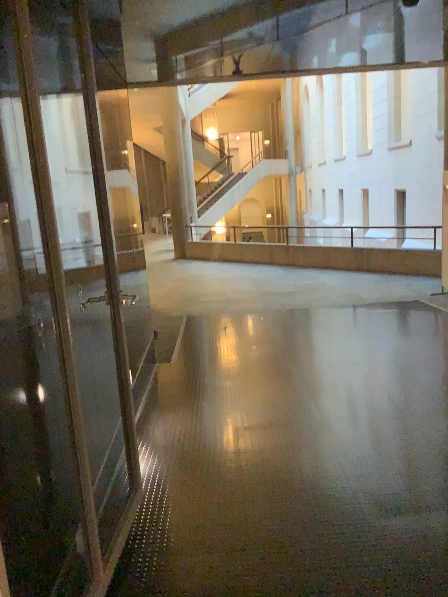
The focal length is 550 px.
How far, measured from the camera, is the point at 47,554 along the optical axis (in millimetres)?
2218

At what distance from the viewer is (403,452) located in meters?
3.18

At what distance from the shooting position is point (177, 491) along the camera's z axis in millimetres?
2946

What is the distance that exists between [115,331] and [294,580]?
132cm

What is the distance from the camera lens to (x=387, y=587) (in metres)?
2.10

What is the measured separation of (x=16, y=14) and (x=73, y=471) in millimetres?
1638

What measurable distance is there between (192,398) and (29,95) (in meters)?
2.97

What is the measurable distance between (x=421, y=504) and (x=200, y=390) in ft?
7.13

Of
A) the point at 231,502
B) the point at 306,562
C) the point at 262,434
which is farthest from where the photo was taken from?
the point at 262,434

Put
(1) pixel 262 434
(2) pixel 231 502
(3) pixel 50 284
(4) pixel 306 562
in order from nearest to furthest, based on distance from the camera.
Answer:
1. (3) pixel 50 284
2. (4) pixel 306 562
3. (2) pixel 231 502
4. (1) pixel 262 434

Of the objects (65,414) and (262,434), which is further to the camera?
(262,434)

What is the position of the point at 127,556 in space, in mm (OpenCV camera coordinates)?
(-413, 1110, 2365)

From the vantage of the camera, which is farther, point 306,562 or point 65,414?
point 306,562

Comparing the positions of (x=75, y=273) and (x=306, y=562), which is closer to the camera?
(x=306, y=562)

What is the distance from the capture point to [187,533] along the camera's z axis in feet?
8.41

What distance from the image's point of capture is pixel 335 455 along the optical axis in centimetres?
324

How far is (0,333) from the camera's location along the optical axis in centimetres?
172

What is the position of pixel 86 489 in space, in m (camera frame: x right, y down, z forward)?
(-0.53, 0.73, 2.10)

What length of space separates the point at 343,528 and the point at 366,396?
1.70 metres

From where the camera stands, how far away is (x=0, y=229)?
1755mm

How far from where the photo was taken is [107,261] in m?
2.58

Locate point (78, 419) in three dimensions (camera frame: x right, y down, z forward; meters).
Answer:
(-0.54, 0.45, 2.05)

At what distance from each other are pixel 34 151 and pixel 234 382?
10.3ft
